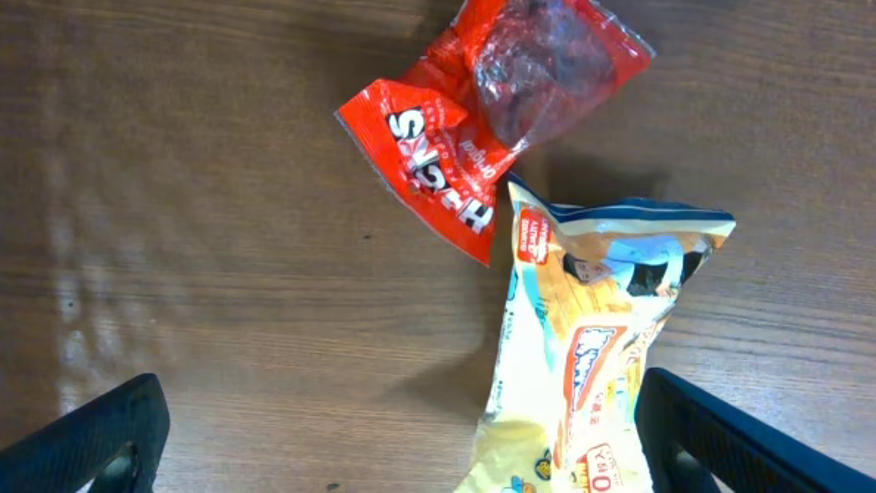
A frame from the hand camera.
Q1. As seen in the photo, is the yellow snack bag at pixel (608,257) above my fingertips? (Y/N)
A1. Y

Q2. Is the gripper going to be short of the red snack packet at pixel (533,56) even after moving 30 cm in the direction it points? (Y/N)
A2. N

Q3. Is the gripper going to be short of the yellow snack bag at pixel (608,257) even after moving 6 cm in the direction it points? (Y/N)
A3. Y

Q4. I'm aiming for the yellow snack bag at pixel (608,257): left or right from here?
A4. Right

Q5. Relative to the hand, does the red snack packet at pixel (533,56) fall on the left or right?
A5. Right

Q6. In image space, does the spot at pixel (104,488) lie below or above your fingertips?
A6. Below

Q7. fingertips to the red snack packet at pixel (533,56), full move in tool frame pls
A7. Right by 6.5 cm, then up by 4.4 cm, then forward by 18.5 cm

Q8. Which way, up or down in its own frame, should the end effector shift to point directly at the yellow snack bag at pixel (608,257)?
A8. Down

